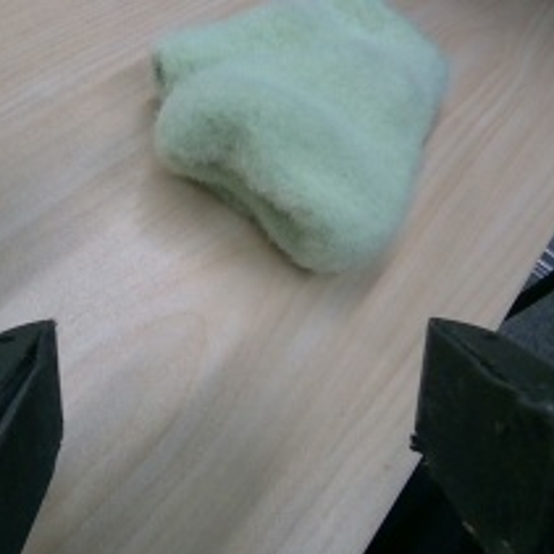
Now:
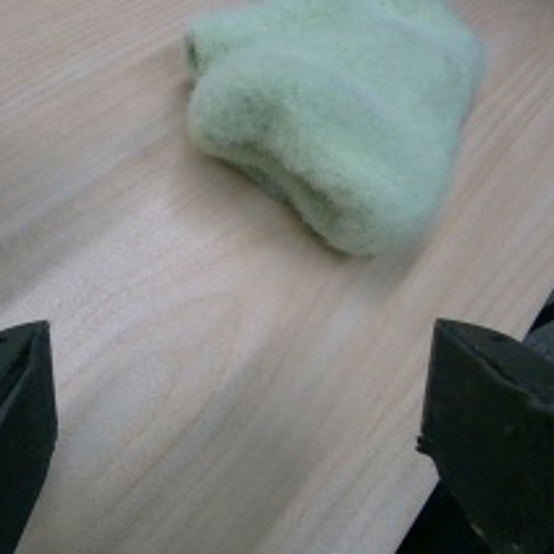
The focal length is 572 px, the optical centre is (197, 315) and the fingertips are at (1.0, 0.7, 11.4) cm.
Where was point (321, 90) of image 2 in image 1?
[283, 112]
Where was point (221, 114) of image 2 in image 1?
[186, 135]
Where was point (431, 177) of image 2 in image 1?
[393, 196]
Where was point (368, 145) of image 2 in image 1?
[330, 166]
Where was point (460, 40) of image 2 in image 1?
[424, 58]
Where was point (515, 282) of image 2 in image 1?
[478, 295]
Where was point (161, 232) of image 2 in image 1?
[128, 251]
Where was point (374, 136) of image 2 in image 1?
[336, 156]
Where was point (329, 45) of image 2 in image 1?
[294, 65]
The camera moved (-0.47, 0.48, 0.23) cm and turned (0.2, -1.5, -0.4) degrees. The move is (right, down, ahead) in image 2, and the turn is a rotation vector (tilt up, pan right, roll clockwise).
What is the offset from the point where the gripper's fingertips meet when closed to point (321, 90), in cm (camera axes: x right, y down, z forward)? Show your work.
Match in image 1: (283, 112)
Lens distortion: small
With the camera's turn undone = (283, 112) rotated by (-0.2, 1.5, 0.4) degrees = (300, 114)
Parallax in y = 114 − 90 = 24 px
Pixels from centre = 114 − 315 = -201 px
Depth = (focal length × move down − pixels from centre × move ahead) / parallax = (572 × 0.48 − (-201) × 0.23) / 24 = (274.56 − (-46.23)) / 24 = 320.79 / 24 = 13.4 cm
Right of the camera = (x − centre x) × depth / focal length = (321 − 197) × 13.4 / 572 = 2.9 cm
Down from the camera = (y − centre y) × depth / focal length = (90 − 315) × 13.4 / 572 = -5.3 cm
Offset = (right, down, depth) − fingertips = (2.9, -5.3, 13.4) − (1.0, 0.7, 11.4) = (1.9, -6.0, 2.0) cm
Would closing now pinch that exact spot? no
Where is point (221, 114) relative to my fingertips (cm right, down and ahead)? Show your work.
Match in image 1: (186, 135)
Lens distortion: small
With the camera's turn undone = (186, 135) rotated by (-0.2, 1.5, 0.4) degrees = (202, 137)
Parallax in y = 137 − 114 = 23 px
Pixels from centre = 137 − 315 = -178 px
Depth = (focal length × move down − pixels from centre × move ahead) / parallax = (572 × 0.48 − (-178) × 0.23) / 23 = (274.56 − (-40.94)) / 23 = 315.5 / 23 = 13.7 cm
Right of the camera = (x − centre x) × depth / focal length = (221 − 197) × 13.7 / 572 = 0.6 cm
Down from the camera = (y − centre y) × depth / focal length = (114 − 315) × 13.7 / 572 = -4.8 cm
Offset = (right, down, depth) − fingertips = (0.6, -4.8, 13.7) − (1.0, 0.7, 11.4) = (-0.4, -5.5, 2.3) cm
Would closing now pinch that exact spot? no
